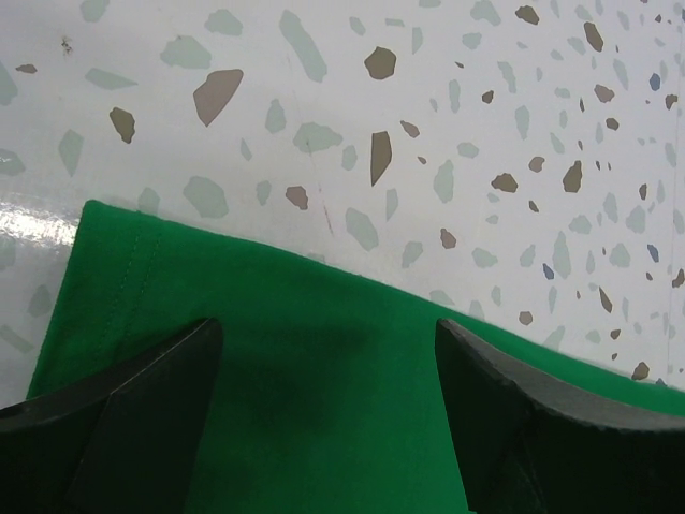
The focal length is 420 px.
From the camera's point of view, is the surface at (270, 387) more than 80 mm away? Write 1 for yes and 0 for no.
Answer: 1
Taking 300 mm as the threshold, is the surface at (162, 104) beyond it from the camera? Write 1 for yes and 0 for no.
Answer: 0
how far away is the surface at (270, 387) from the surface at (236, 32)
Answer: Approx. 141 mm
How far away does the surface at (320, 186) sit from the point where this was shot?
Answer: Approx. 177 mm
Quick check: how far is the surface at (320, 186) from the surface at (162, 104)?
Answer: Approx. 67 mm
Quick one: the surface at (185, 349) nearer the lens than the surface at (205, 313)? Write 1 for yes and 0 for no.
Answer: 1
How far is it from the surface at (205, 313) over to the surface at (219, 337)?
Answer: Approx. 11 mm
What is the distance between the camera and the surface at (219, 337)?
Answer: Approx. 146 mm
